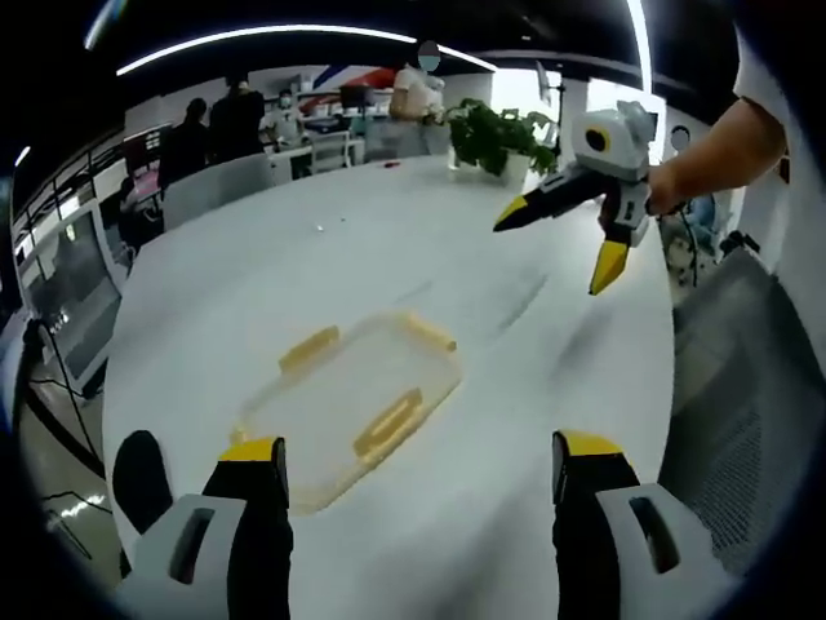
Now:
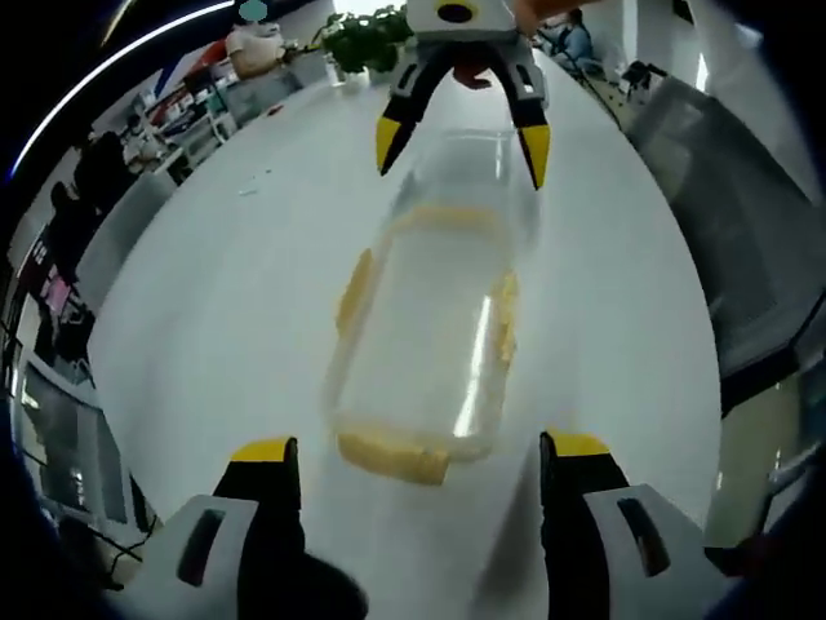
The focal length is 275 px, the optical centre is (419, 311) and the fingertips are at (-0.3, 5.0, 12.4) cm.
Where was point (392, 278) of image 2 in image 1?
[347, 354]
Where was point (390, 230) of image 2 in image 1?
[372, 319]
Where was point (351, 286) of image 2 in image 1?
[306, 343]
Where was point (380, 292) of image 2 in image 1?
[330, 360]
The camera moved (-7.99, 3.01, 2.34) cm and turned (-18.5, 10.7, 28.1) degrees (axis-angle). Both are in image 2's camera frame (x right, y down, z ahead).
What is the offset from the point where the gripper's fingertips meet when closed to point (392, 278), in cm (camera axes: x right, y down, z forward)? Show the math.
Same point in image 1: (347, 354)
Lens distortion: small
Corrected for the turn = (347, 354) rotated by (18.5, -10.7, -28.1) degrees = (301, 311)
Shift in x = 301 − 392 = -91 px
Pixels from centre = 301 − 419 = -118 px
Depth = (focal length × move right − pixels from centre × move ahead) ÷ shift = (275 × (-7.99) − (-118) × 2.34) ÷ (-91) = (-2197.25 − (-276.12)) ÷ (-91) = -1921.13 ÷ (-91) = 21.1 cm
Right of the camera = (x − centre x) × depth ÷ focal length = (392 − 419) × 21.1 ÷ 275 = -2.1 cm
Down from the camera = (y − centre y) × depth ÷ focal length = (278 − 311) × 21.1 ÷ 275 = -2.5 cm
Offset = (right, down, depth) − fingertips = (-2.1, -2.5, 21.1) − (-0.3, 5.0, 12.4) = (-1.8, -7.5, 8.7) cm
Would closing now pinch that exact spot? no
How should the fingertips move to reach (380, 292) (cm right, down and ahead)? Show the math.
Same point in image 1: (330, 360)
Lens distortion: small
Corrected for the turn = (330, 360) rotated by (18.5, -10.7, -28.1) degrees = (289, 325)
Shift in x = 289 − 380 = -91 px
Pixels from centre = 289 − 419 = -130 px
Depth = (focal length × move right − pixels from centre × move ahead) ÷ shift = (275 × (-7.99) − (-130) × 2.34) ÷ (-91) = (-2197.25 − (-304.2)) ÷ (-91) = -1893.05 ÷ (-91) = 20.8 cm
Right of the camera = (x − centre x) × depth ÷ focal length = (380 − 419) × 20.8 ÷ 275 = -2.9 cm
Down from the camera = (y − centre y) × depth ÷ focal length = (292 − 311) × 20.8 ÷ 275 = -1.4 cm
Offset = (right, down, depth) − fingertips = (-2.9, -1.4, 20.8) − (-0.3, 5.0, 12.4) = (-2.6, -6.4, 8.4) cm
Would closing now pinch that exact spot? no
